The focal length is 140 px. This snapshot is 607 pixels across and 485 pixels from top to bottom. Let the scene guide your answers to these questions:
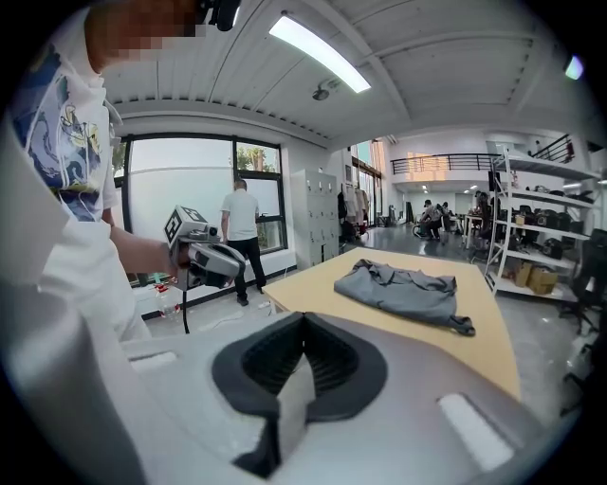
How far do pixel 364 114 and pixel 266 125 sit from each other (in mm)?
1786

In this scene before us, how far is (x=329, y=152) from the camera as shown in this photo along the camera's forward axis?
127.89 inches

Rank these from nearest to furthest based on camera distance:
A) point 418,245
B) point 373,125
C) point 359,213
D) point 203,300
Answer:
point 203,300
point 373,125
point 418,245
point 359,213

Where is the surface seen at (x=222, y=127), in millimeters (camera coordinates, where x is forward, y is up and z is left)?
(1677, 1783, 1279)

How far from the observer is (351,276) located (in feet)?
2.41

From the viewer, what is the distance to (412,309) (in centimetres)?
38.7

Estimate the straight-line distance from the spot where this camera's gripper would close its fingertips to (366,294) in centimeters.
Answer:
50.8

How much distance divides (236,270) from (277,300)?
41.4cm

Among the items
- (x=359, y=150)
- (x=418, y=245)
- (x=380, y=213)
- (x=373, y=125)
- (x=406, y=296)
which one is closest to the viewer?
(x=406, y=296)

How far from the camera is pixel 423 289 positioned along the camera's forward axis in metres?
0.48

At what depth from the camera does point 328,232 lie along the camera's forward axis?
2.80 m

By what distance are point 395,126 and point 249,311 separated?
388.7 centimetres

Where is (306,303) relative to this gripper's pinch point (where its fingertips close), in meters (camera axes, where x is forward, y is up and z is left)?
(0.445, -0.197, -0.015)

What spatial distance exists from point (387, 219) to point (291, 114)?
5.79 metres

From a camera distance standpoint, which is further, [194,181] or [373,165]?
[373,165]

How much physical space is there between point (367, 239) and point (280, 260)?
2.64 metres

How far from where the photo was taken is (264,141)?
239.6 cm

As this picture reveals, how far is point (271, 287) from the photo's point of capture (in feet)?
2.31

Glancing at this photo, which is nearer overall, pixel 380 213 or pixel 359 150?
pixel 359 150

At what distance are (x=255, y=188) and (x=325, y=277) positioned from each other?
228.2 cm

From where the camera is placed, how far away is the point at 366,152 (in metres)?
5.29

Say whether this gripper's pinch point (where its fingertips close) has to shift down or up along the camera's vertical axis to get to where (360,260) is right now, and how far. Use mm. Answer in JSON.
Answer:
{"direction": "down", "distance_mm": 55}

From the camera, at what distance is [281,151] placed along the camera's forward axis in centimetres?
259.9

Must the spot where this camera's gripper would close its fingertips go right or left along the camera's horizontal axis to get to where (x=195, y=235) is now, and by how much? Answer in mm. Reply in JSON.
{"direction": "left", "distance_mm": 200}

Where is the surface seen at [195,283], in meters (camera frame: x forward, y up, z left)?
(0.241, -0.084, 0.220)

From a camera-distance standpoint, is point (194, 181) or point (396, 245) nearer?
point (194, 181)

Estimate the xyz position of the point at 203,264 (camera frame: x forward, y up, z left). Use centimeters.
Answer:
(22.3, -4.1, 18.2)
